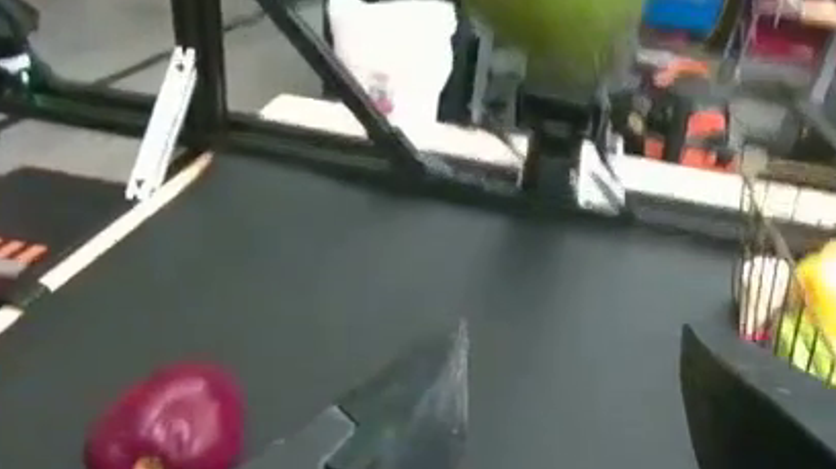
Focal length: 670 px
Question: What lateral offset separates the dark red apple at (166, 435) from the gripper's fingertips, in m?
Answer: 0.18 left

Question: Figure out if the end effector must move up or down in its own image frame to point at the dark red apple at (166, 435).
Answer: down

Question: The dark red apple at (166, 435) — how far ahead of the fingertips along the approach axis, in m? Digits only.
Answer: 0.17

